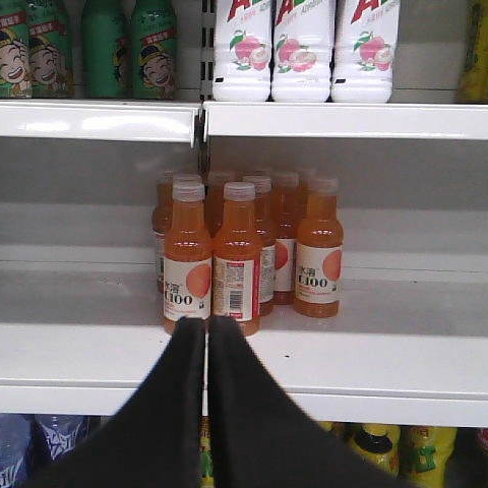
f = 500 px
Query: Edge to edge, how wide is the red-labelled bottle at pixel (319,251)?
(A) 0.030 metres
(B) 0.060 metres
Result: (B) 0.060 metres
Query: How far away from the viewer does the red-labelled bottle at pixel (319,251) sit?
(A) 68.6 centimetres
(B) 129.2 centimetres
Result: (A) 68.6 centimetres
